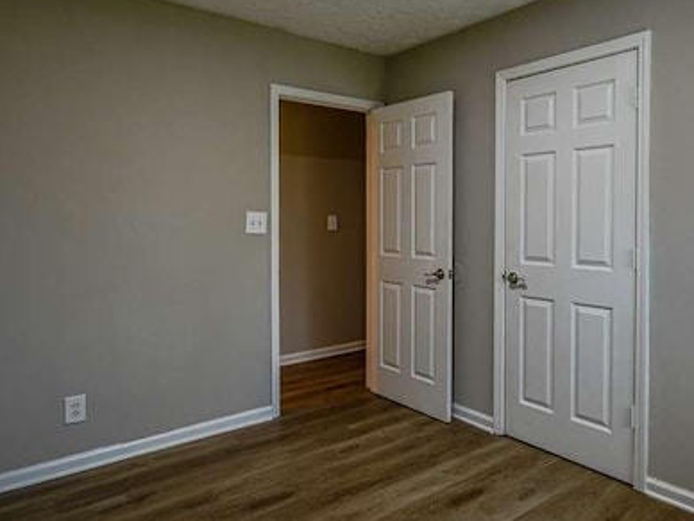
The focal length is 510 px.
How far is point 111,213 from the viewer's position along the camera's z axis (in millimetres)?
2782

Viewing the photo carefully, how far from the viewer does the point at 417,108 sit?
325 centimetres

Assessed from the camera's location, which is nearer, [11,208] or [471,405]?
[11,208]

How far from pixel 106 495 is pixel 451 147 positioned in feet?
8.33

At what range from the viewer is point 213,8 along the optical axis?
289 cm

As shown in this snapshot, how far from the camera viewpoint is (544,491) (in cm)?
238

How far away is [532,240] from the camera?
2.73m

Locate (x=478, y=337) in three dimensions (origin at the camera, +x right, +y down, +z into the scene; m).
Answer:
(0.82, 0.47, 3.13)

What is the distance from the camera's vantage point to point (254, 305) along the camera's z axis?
10.8 ft

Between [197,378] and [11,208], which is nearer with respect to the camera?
[11,208]

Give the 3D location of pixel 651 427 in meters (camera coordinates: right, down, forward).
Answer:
(1.40, 0.76, 2.27)

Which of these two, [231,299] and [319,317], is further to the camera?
[319,317]

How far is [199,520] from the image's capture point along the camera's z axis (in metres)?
2.32

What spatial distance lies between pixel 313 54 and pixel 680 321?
8.72ft

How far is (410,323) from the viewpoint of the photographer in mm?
3450

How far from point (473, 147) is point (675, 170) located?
3.94 ft

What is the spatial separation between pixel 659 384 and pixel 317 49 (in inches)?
110

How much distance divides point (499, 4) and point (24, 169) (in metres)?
2.57

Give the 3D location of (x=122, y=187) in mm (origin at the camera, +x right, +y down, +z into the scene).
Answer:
(-1166, -399, 2798)

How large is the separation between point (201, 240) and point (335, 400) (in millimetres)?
1474

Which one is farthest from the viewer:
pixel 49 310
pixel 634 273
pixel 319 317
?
pixel 319 317

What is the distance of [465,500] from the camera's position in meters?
2.35

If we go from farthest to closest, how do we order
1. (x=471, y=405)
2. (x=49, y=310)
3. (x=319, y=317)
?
(x=319, y=317) > (x=471, y=405) > (x=49, y=310)
